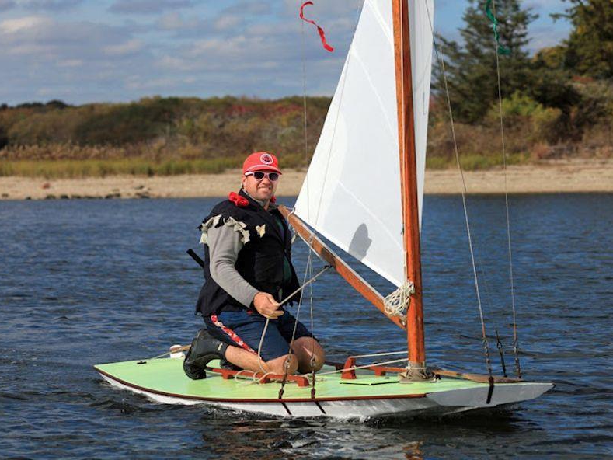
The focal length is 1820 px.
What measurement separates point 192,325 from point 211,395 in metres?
9.02

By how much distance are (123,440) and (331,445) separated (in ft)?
5.58

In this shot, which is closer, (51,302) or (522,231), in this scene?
(51,302)

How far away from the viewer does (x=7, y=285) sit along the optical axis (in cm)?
2990

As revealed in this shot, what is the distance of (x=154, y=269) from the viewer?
33.6m

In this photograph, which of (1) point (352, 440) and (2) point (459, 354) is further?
(2) point (459, 354)

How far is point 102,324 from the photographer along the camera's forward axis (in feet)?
76.6

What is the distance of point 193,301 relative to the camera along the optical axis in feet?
87.4

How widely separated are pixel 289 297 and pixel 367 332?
790cm

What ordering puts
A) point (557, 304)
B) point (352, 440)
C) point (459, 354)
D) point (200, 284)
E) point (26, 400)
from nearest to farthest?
point (352, 440) → point (26, 400) → point (459, 354) → point (557, 304) → point (200, 284)

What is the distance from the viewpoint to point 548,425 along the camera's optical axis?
1418cm

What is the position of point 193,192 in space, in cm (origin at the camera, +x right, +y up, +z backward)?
(-409, 137, -6607)

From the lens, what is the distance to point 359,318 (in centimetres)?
2384

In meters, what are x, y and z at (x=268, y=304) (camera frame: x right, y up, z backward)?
(-0.29, -0.56, -13.66)

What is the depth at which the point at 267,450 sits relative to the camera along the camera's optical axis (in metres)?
13.0

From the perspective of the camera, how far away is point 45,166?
7117 centimetres

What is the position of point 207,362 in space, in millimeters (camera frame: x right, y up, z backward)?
(-823, -1096, -15044)

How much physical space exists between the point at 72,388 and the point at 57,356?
2692 millimetres

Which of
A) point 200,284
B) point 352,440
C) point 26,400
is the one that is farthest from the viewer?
point 200,284

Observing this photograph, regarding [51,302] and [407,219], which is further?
[51,302]

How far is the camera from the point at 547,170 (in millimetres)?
64380

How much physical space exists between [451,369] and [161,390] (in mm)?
3964

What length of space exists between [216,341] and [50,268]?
19808mm
